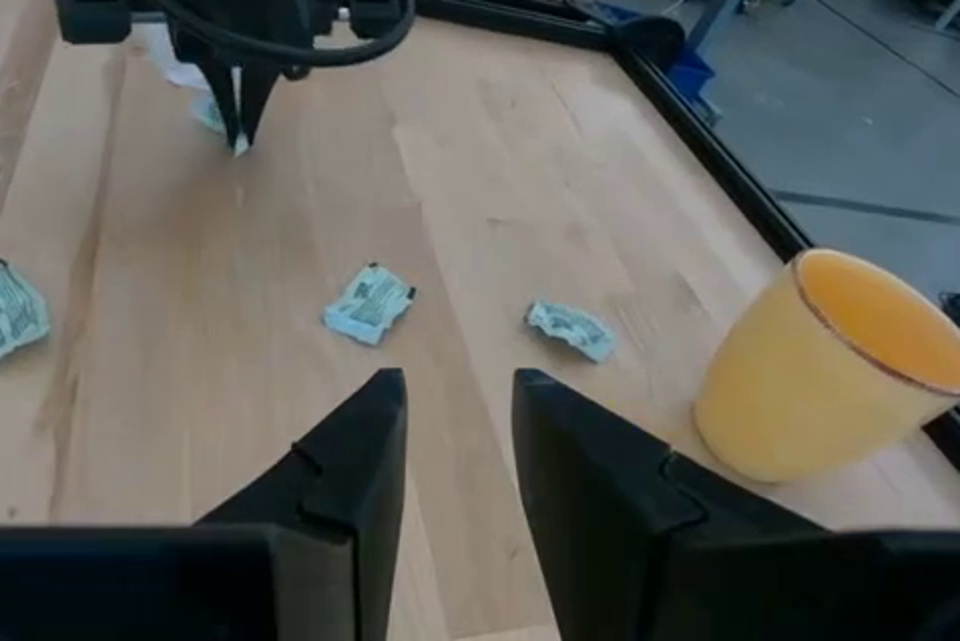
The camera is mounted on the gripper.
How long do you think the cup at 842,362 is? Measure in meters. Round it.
approximately 0.12 m
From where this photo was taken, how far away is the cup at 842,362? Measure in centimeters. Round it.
approximately 27 cm
